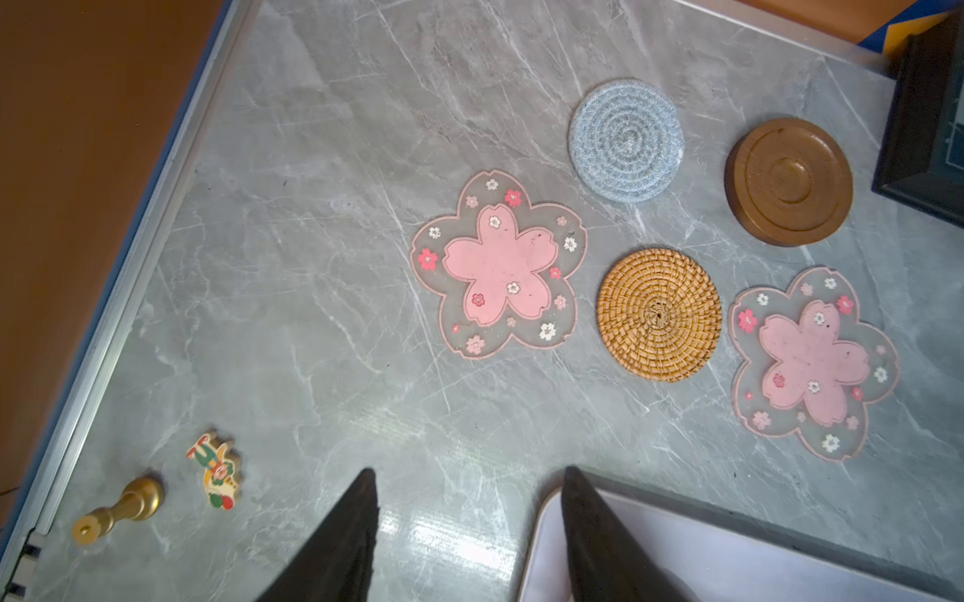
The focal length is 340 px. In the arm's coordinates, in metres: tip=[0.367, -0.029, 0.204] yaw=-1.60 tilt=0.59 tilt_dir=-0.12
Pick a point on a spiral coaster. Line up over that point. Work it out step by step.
Spiral coaster: pixel (624, 128)
Where the gripper would land: (459, 389)
Offset right in the image ≈ 0.149 m
Offset up in the image ≈ 0.214 m
Image right, in the arm's axes = (cos(yaw), sin(yaw)) = (cos(-1.60), sin(-1.60)) = (-0.029, -1.000)
Image up, in the arm's axes = (-sin(yaw), cos(yaw)) = (1.000, -0.029)
Move = offset right × image right + offset up × image up = 0.149 × (-0.029, -1.000) + 0.214 × (1.000, -0.029) = (0.210, -0.155) m
New position = tip + move = (0.367, -0.029) + (0.210, -0.155) = (0.577, -0.184) m
Length of the move = √(0.210² + (-0.155)²) = 0.261 m
Lined up before the move (within 0.02 m)? 0.261 ≥ 0.02, so no
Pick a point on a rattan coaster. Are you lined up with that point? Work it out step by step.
Rattan coaster: pixel (657, 310)
Where the gripper would land: (459, 389)
Offset right in the image ≈ 0.171 m
Offset up in the image ≈ 0.062 m
Image right, in the arm's axes = (cos(yaw), sin(yaw)) = (cos(-1.60), sin(-1.60)) = (-0.029, -1.000)
Image up, in the arm's axes = (-sin(yaw), cos(yaw)) = (1.000, -0.029)
Move = offset right × image right + offset up × image up = 0.171 × (-0.029, -1.000) + 0.062 × (1.000, -0.029) = (0.057, -0.173) m
New position = tip + move = (0.367, -0.029) + (0.057, -0.173) = (0.424, -0.202) m
Length of the move = √(0.057² + (-0.173)²) = 0.182 m
Lined up (within 0.02 m)? 0.182 ≥ 0.02, so no
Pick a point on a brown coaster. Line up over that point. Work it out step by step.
Brown coaster: pixel (788, 168)
Where the gripper would land: (459, 389)
Offset right in the image ≈ 0.298 m
Offset up in the image ≈ 0.182 m
Image right, in the arm's axes = (cos(yaw), sin(yaw)) = (cos(-1.60), sin(-1.60)) = (-0.029, -1.000)
Image up, in the arm's axes = (-sin(yaw), cos(yaw)) = (1.000, -0.029)
Move = offset right × image right + offset up × image up = 0.298 × (-0.029, -1.000) + 0.182 × (1.000, -0.029) = (0.173, -0.303) m
New position = tip + move = (0.367, -0.029) + (0.173, -0.303) = (0.540, -0.332) m
Length of the move = √(0.173² + (-0.303)²) = 0.349 m
Lined up before the move (within 0.02 m)? 0.349 ≥ 0.02, so no
